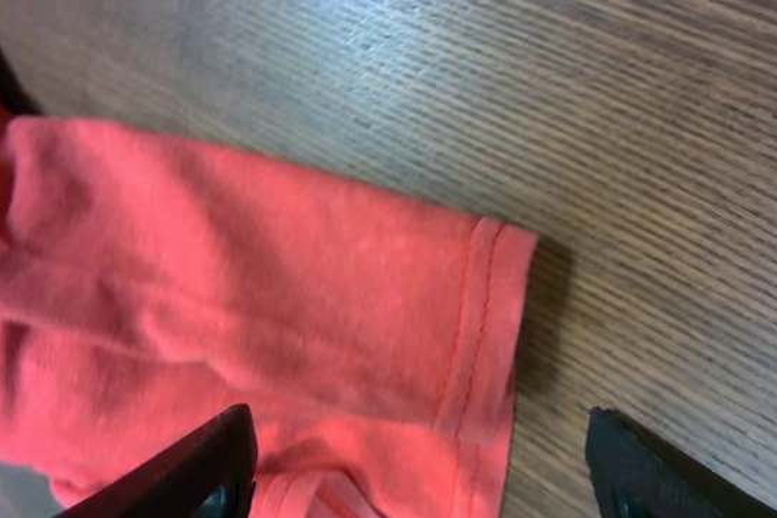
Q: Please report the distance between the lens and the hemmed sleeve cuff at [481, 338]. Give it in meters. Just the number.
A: 0.118
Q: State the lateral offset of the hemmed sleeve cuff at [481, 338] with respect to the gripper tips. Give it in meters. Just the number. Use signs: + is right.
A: +0.013
